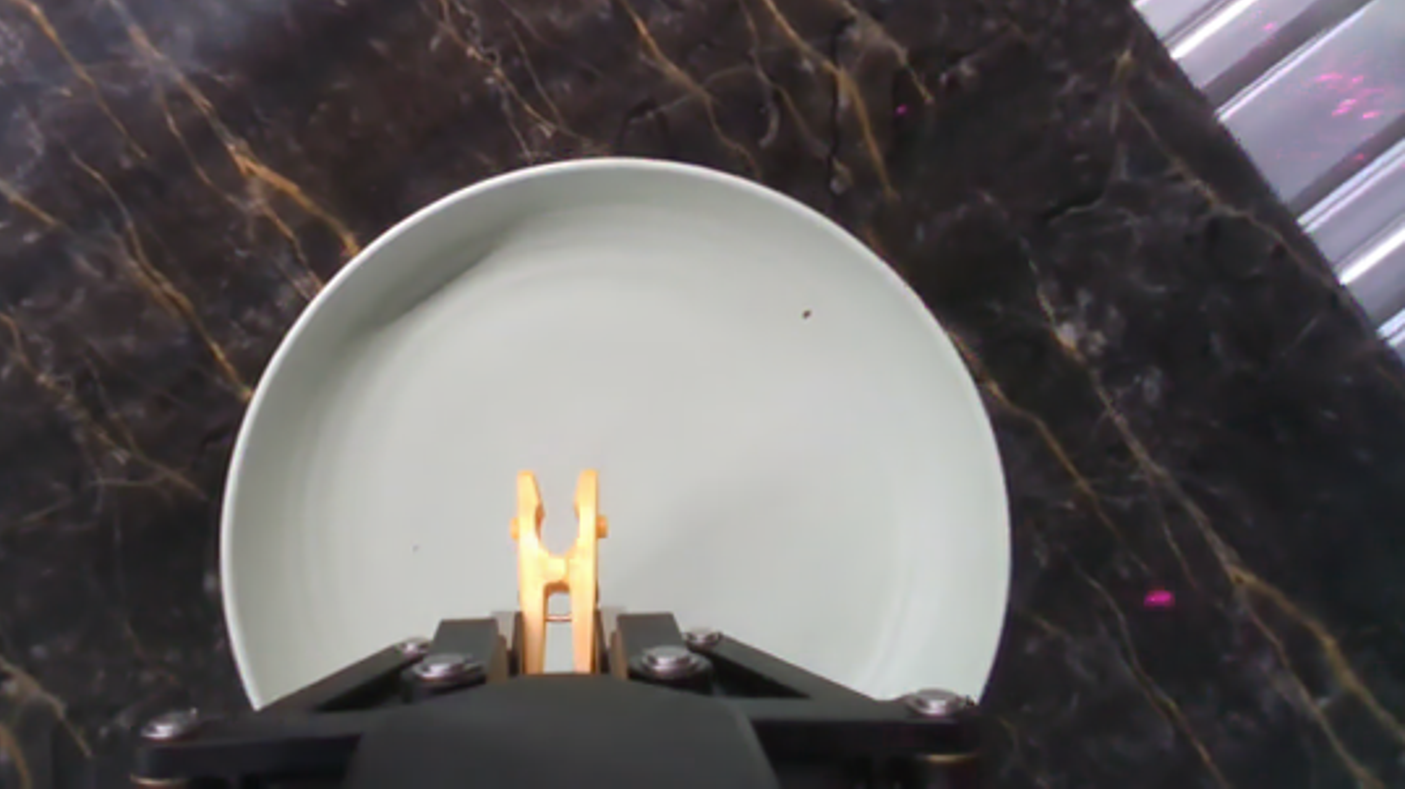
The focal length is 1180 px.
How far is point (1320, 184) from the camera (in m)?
0.329
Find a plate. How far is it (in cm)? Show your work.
Position in the image: (617, 320)
Endpoints: (242, 434), (989, 425)
Apparent size = sqrt((989 - 242)^2 + (434 - 425)^2) = 747 px
Physical size: about 18.6 cm
Depth = focal length * physical size / apparent size = 1180 * 18.6 / 747 = 29.4 cm
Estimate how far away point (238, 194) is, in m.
0.320
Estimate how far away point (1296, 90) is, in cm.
32.8
